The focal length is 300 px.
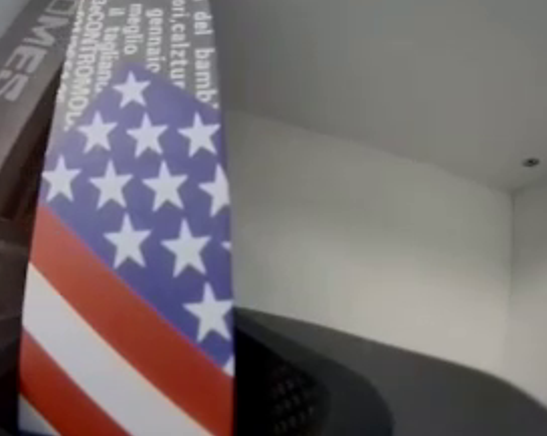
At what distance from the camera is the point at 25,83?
0.242 ft

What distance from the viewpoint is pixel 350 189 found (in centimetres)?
28.0

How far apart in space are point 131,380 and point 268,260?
0.650 ft

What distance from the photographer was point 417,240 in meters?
0.280

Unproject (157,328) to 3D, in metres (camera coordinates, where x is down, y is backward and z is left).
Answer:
(0.026, -0.065, 0.024)

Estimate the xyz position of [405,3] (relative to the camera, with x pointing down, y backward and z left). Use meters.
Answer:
(-0.110, -0.146, -0.080)

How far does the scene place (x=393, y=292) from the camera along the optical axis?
26.8 centimetres

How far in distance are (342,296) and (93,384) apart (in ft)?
0.738

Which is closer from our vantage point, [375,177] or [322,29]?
[322,29]

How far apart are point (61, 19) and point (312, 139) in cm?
23.2

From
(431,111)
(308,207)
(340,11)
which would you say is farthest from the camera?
(308,207)

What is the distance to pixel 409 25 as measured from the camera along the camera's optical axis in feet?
0.526

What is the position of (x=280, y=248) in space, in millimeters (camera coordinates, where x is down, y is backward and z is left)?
(25, -260, -6)

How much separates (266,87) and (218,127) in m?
0.178

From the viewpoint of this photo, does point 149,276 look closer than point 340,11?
Yes

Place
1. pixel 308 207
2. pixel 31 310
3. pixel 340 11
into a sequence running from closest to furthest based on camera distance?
pixel 31 310
pixel 340 11
pixel 308 207

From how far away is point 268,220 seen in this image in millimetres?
263

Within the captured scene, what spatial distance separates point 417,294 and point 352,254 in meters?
0.067

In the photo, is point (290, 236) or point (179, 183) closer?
point (179, 183)

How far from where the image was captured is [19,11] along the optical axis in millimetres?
76

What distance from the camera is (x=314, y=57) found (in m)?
0.199

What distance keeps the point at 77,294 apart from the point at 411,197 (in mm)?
284

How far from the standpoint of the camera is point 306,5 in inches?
6.22
